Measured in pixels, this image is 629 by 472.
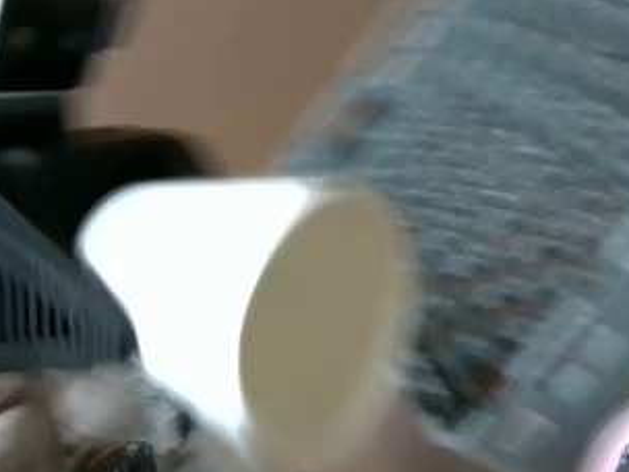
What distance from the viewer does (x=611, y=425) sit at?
0.453m

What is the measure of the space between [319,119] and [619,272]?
503mm

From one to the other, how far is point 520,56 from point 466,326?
305mm

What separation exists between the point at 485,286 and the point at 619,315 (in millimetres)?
185

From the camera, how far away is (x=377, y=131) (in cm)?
84.8

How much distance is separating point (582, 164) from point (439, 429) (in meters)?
0.272

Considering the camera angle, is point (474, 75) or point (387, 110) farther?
point (387, 110)

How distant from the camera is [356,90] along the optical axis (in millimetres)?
837

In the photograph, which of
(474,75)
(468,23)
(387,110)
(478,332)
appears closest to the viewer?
(478,332)

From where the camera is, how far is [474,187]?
26.16 inches

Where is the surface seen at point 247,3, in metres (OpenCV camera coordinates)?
(-0.080, -0.286, 0.832)

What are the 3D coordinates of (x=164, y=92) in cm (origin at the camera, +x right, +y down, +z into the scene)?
(-18.3, -17.9, 85.5)

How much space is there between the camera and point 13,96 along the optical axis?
0.763 ft

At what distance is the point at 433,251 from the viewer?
0.668m

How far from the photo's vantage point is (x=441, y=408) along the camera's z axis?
48.1cm

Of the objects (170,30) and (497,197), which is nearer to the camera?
(497,197)

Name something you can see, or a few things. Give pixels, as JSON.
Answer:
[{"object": "blurred cup", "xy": [278, 328]}]

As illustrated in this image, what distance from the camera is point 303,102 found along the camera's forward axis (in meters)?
0.910
